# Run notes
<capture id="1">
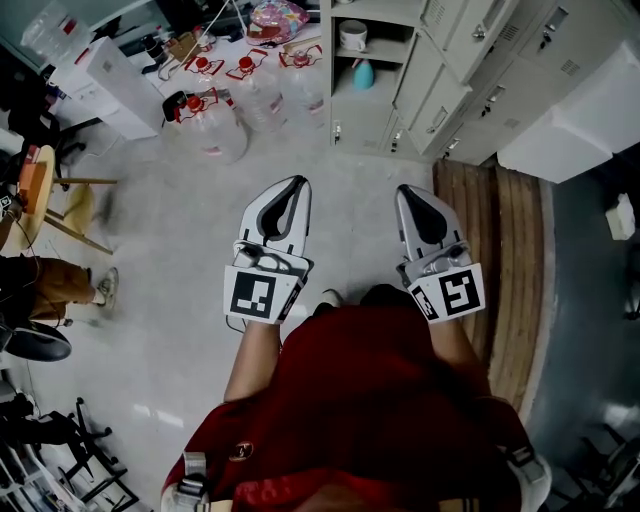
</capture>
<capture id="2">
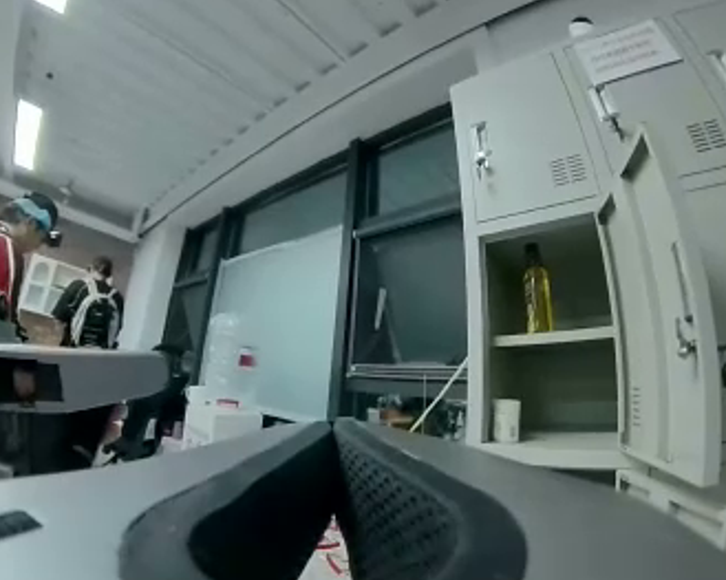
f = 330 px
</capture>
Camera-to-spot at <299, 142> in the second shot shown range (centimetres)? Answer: 220
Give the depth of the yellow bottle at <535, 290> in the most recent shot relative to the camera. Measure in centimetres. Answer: 68
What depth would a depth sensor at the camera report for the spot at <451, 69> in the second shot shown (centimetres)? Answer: 154
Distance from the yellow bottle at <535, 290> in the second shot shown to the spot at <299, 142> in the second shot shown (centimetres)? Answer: 203
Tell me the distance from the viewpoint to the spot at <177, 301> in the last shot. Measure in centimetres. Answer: 344
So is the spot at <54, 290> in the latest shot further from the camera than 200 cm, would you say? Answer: yep
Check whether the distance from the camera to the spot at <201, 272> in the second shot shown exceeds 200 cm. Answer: yep
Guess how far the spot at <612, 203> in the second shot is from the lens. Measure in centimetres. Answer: 51
